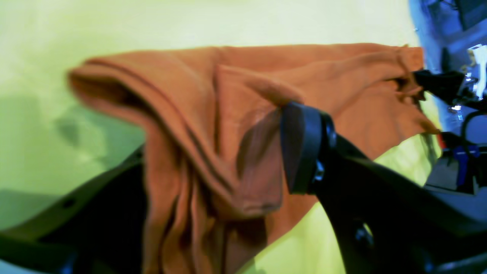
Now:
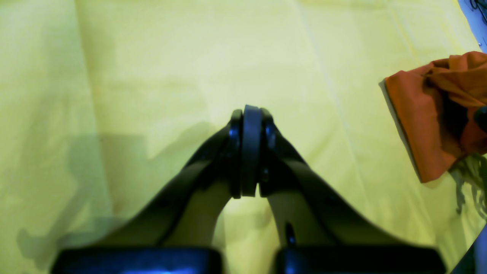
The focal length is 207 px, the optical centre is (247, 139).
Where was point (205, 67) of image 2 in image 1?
out of view
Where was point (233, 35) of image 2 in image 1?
out of view
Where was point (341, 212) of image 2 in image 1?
on the gripper
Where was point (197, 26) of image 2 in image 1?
out of view
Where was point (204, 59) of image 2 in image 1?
out of view
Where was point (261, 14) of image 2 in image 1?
out of view
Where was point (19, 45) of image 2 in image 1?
out of view
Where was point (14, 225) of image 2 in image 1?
out of view
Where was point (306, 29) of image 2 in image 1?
out of view
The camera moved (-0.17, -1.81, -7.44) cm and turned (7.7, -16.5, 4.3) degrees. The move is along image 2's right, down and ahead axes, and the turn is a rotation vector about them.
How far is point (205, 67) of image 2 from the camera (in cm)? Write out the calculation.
In image 1: out of view, so can't triangulate
Estimated depth ≈ 19.4 cm
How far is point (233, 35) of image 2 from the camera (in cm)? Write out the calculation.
In image 1: out of view, so can't triangulate
Estimated depth ≈ 21.5 cm
